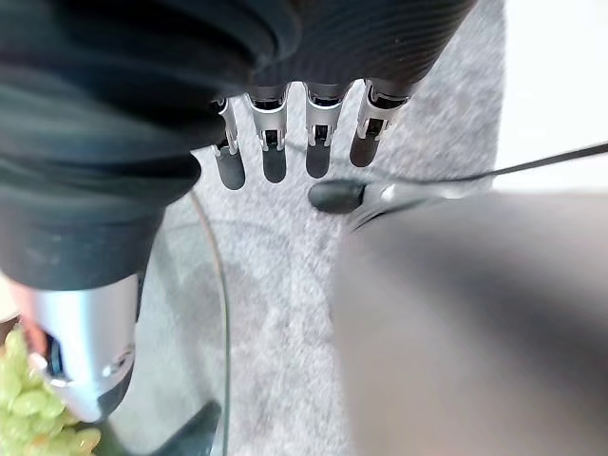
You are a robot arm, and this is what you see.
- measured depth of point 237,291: 0.715 metres
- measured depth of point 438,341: 0.119 metres
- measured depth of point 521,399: 0.083 metres
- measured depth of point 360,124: 0.138 metres
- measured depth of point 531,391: 0.083 metres
